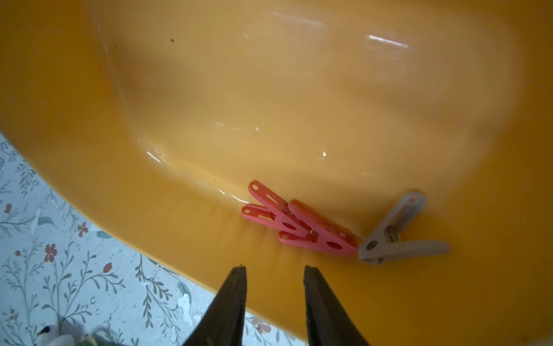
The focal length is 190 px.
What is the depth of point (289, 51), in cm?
10.3
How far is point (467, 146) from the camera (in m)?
0.096
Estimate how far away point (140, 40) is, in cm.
12.3
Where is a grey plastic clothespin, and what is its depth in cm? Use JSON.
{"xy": [383, 246], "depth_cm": 11.7}
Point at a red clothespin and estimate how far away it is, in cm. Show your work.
Position in the image: (306, 229)
Edges: (262, 206), (351, 256)
Size in pixels = √((351 - 262)² + (256 - 206)²) = 102 px
Physical size ≈ 7.3 cm
Depth = focal length × physical size / size in pixels = 190 × 7.3 / 102 = 13.6 cm
